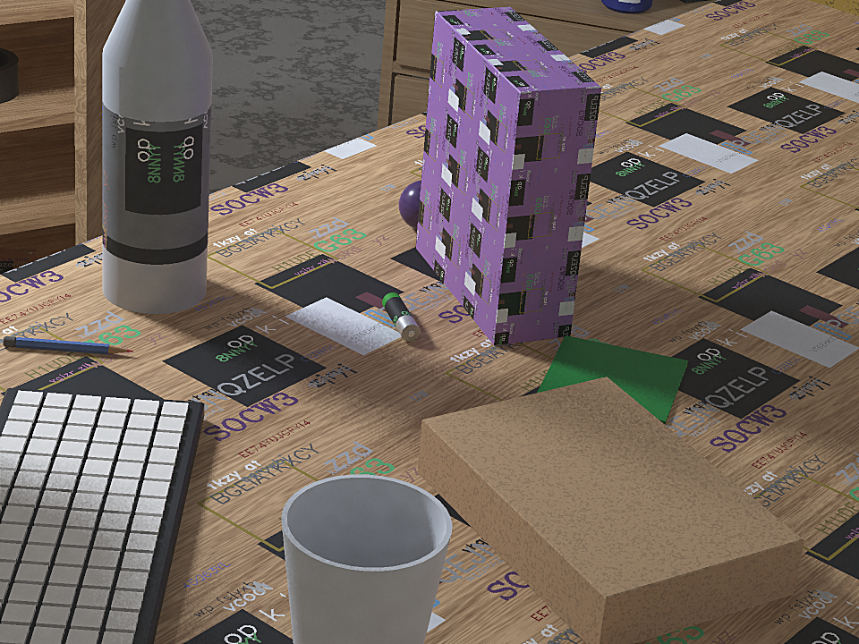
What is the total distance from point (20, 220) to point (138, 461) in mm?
1633

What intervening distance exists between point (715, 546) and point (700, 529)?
19 millimetres

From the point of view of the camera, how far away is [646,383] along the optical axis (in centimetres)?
142.8

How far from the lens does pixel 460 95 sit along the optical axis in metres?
1.471

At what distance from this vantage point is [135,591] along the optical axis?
114.9cm

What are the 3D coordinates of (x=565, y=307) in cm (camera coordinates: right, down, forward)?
(9.8, -1.1, 147.0)

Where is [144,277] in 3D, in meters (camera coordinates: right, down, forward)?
(-0.204, -0.032, 1.453)

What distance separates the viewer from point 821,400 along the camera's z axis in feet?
4.696

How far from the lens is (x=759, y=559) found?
46.76 inches

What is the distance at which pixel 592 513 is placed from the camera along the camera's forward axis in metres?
1.207

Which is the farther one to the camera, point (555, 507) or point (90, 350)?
point (90, 350)

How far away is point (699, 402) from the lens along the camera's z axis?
4.641ft

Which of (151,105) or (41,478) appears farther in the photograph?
(151,105)

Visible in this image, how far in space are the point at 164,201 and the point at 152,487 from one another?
264 millimetres

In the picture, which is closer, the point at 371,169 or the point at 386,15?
the point at 371,169

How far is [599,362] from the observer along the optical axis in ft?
4.754

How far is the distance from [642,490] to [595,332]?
0.909 ft
